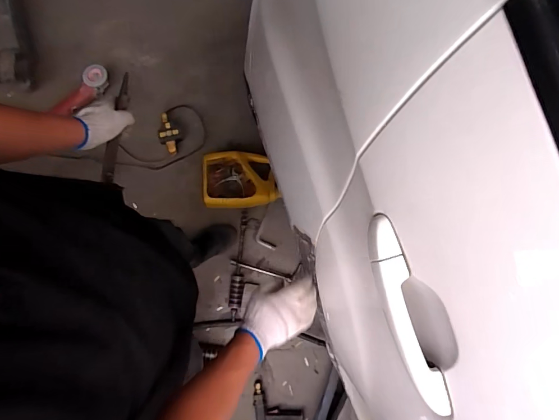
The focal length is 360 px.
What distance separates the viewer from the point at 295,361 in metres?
1.328

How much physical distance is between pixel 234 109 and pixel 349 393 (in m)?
1.115

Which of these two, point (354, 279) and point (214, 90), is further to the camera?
point (214, 90)

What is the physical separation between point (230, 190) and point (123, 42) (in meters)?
1.032

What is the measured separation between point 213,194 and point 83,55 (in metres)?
0.949

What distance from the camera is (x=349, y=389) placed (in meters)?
0.871

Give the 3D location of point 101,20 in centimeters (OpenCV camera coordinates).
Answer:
(-87.6, -93.1, 179.5)

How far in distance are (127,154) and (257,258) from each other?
2.246ft

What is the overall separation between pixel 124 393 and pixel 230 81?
1.375 meters

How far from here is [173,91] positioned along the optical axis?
1517mm

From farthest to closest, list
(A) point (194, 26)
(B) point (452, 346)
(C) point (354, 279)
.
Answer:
1. (A) point (194, 26)
2. (C) point (354, 279)
3. (B) point (452, 346)

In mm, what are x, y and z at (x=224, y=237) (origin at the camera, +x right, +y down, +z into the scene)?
(-209, 104, 1396)

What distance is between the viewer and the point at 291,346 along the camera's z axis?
1.339 m

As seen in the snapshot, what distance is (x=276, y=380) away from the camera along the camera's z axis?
1.306 metres

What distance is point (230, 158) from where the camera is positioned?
55.02 inches

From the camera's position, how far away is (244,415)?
50.56 inches

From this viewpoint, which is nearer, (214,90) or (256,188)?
(256,188)

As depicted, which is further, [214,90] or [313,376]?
[214,90]

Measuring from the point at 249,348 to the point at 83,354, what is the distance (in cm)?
29.3

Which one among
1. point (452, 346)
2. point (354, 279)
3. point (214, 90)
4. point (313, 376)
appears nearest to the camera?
point (452, 346)

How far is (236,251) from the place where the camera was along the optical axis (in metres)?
1.387

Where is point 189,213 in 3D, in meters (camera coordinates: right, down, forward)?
(-0.344, 0.012, 1.402)

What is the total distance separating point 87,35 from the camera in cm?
181.5
